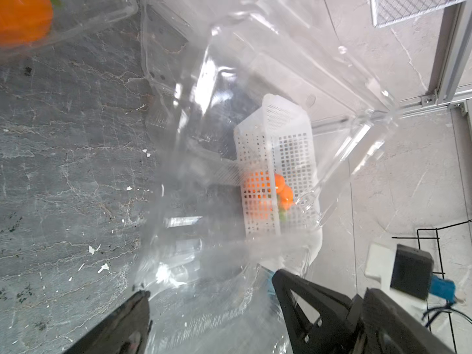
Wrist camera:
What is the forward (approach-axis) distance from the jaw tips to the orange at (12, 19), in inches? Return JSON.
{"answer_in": 5.5}
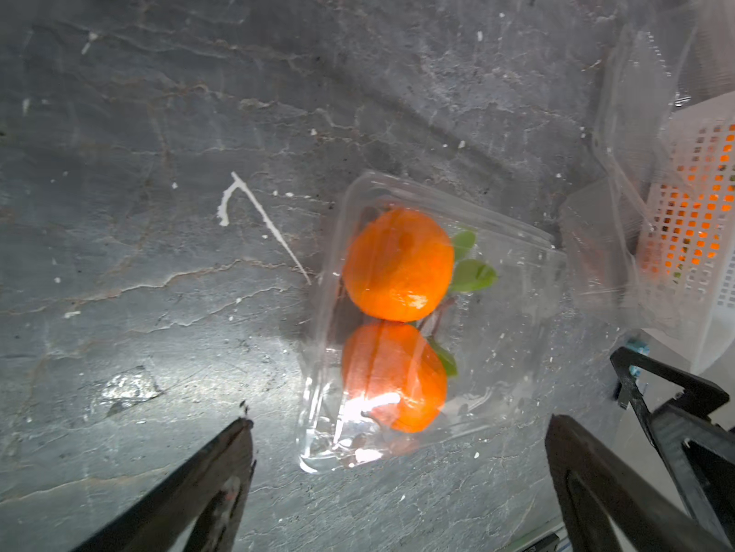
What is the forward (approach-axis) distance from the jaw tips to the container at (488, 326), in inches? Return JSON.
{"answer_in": 7.1}
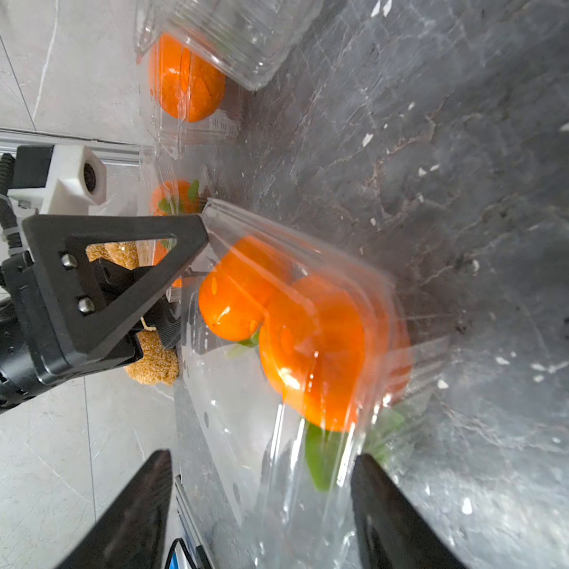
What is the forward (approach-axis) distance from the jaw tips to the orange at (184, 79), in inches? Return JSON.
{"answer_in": 8.6}
